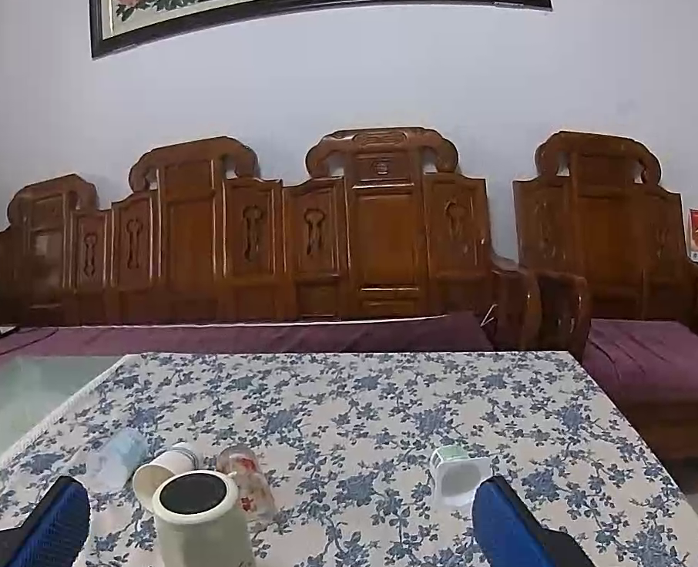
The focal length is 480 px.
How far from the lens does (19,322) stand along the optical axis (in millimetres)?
1769

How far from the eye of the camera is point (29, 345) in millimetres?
1487

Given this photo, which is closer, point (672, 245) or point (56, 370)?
point (56, 370)

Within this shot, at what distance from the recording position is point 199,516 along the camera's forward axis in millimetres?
293

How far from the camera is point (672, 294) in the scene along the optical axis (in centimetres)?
144.9

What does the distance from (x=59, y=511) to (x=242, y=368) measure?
0.856 meters

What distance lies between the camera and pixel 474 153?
5.256 ft

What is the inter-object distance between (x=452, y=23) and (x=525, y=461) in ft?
5.001

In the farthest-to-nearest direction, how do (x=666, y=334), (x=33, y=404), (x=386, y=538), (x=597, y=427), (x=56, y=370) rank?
(x=666, y=334), (x=56, y=370), (x=33, y=404), (x=597, y=427), (x=386, y=538)

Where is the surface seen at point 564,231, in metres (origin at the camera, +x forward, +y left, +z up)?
(1.539, -0.755, 0.199)

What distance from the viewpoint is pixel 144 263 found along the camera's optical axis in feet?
5.619

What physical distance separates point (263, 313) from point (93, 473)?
1.112m

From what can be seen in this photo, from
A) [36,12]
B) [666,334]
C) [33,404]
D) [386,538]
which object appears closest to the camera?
[386,538]

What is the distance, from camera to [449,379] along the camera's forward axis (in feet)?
2.725

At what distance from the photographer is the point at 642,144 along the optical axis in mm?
1485

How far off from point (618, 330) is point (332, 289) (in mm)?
963

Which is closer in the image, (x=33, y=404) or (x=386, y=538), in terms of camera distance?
(x=386, y=538)

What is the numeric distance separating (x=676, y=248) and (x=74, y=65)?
2.512 m

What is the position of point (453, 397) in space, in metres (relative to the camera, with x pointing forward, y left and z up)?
(0.763, -0.177, -0.184)

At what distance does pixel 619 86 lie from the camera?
4.843 feet

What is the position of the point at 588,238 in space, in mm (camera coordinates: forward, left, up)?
(1522, -845, 181)

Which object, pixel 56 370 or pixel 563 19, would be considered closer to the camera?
pixel 56 370

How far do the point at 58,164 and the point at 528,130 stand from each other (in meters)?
1.903
